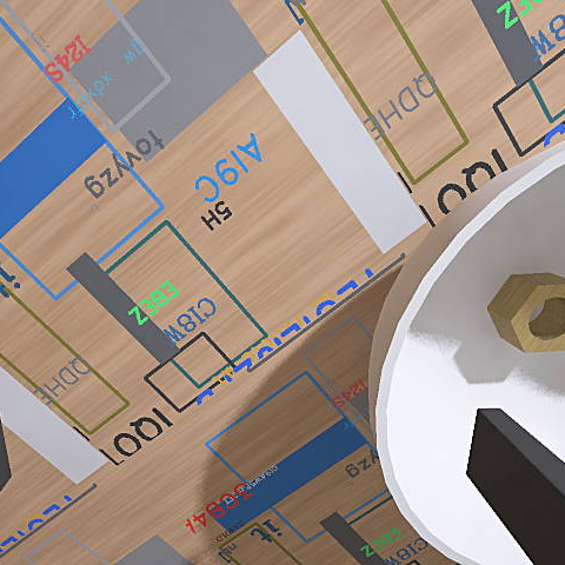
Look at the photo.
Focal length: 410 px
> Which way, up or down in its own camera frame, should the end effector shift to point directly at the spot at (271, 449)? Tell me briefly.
Should be down.
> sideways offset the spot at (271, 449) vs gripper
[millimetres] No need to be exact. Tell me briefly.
Maybe 15 mm right.
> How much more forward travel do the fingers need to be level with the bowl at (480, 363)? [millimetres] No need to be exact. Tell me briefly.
About 73 mm along the axis.
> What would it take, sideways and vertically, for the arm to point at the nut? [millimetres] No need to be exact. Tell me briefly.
Slide 118 mm right and 3 mm up.
